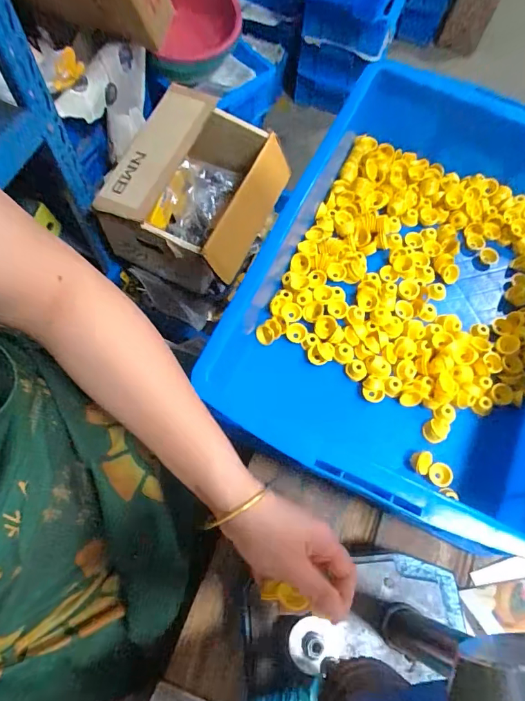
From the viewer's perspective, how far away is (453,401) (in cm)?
49.0

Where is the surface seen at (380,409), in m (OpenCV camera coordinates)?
(0.134, 0.068, 0.493)

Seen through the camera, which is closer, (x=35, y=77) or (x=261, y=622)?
(x=261, y=622)

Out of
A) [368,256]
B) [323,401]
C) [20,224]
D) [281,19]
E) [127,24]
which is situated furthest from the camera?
[281,19]

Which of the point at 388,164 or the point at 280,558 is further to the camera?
the point at 388,164

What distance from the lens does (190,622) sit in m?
0.407

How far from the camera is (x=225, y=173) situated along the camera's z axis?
96.2cm

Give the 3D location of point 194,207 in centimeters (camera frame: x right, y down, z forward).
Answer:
(-14.5, -30.0, 94.4)

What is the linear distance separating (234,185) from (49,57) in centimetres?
38.6

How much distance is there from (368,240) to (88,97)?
58.3cm

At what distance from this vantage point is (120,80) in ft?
2.804

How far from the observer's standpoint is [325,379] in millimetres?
505

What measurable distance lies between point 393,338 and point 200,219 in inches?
21.91

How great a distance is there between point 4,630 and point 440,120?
722 mm

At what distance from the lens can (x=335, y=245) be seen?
1.810ft

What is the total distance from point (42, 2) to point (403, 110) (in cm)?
68.6

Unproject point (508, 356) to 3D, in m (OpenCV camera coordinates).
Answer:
(0.285, 0.008, 0.508)

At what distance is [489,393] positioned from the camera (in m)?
0.495

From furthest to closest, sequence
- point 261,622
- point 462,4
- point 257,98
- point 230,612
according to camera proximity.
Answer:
point 462,4
point 257,98
point 230,612
point 261,622

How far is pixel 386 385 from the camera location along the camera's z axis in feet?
1.613

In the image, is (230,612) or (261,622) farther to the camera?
(230,612)

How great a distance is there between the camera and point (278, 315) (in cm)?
51.7

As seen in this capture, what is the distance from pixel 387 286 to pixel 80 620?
491 mm
